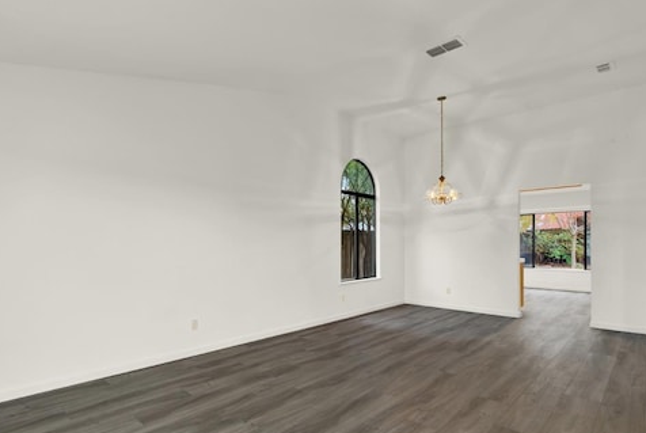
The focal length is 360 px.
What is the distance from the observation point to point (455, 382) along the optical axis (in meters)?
3.36

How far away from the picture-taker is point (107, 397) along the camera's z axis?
280 centimetres

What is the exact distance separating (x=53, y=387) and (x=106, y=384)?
0.45m

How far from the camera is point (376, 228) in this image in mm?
6990

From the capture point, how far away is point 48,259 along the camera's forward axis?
2.98 m

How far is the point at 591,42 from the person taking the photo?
13.4 feet

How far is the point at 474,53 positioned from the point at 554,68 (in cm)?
125

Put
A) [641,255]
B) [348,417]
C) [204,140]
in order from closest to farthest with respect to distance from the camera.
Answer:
[348,417], [204,140], [641,255]

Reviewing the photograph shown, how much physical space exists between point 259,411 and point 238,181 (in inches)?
109

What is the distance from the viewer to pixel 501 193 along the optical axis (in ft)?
21.4

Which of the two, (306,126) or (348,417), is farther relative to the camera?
(306,126)

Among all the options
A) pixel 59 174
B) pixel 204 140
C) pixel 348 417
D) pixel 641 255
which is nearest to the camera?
pixel 348 417

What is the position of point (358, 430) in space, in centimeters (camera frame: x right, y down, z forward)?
(24, 150, 242)

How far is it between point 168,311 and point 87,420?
138cm

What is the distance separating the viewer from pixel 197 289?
397 centimetres

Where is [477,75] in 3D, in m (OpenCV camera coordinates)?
(1.80, -1.66, 4.69)

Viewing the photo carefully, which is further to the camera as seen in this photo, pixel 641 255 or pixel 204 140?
pixel 641 255

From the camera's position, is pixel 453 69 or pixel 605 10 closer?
pixel 605 10

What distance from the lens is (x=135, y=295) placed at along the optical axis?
11.4 feet

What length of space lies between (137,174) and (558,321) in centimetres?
654

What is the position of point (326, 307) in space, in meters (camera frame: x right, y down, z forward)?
(0.02, 1.45, 5.57)

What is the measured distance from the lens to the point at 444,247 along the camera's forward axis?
7.05m

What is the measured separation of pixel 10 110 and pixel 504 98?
597 centimetres
